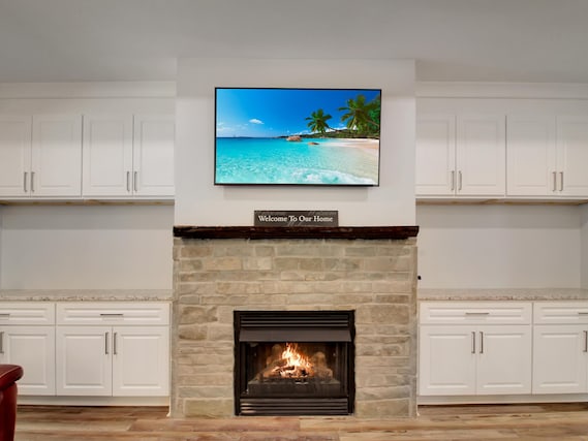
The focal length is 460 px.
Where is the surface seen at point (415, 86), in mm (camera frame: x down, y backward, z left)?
(-1084, -3705, -984)

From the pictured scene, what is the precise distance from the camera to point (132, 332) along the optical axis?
137 inches

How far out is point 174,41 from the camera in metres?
3.03

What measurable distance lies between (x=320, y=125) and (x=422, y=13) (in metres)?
0.98

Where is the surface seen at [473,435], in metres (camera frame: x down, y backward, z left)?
(1.42, -3.02, -1.18)

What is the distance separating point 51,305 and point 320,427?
7.20 ft

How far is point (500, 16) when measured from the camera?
2.65m

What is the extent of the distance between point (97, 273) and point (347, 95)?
2672mm

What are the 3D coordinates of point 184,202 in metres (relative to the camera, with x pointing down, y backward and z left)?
(-0.13, -3.30, 0.78)

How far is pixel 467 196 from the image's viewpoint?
381cm

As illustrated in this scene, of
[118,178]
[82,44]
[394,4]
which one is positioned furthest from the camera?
[118,178]

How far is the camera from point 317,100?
327cm

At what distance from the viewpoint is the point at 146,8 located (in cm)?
260

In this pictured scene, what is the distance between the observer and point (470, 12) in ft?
8.59

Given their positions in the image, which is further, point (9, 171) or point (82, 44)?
point (9, 171)

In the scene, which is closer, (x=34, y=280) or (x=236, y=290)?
(x=236, y=290)

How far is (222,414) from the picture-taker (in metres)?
3.25

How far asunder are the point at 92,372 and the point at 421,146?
313cm

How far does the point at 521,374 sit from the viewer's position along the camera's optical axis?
3504mm

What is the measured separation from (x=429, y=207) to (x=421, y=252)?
1.36 feet

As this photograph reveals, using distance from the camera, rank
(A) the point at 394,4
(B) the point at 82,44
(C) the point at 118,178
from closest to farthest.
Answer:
1. (A) the point at 394,4
2. (B) the point at 82,44
3. (C) the point at 118,178

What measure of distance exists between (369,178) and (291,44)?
1.05 m
